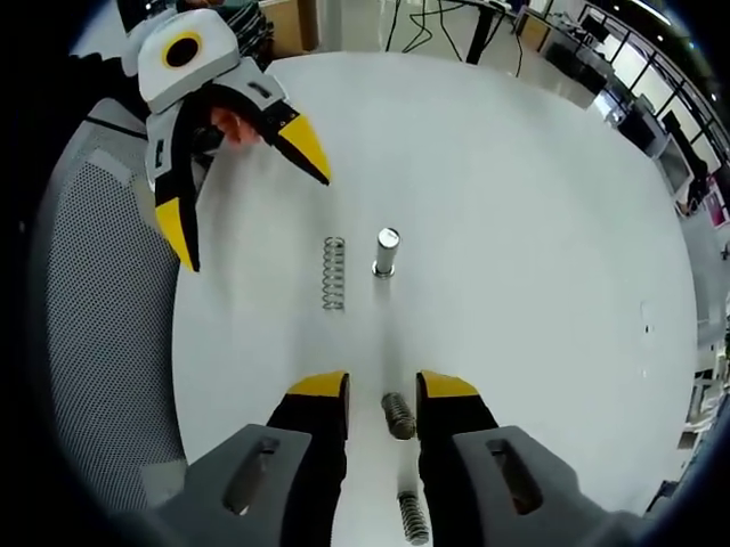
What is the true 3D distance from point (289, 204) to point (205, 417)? 8.1 in
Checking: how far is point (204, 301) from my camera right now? 6.7 in
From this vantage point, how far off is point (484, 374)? 6.4 in
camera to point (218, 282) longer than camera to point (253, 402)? Yes
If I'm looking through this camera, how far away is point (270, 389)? 6.0 in
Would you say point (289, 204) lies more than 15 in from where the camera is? No
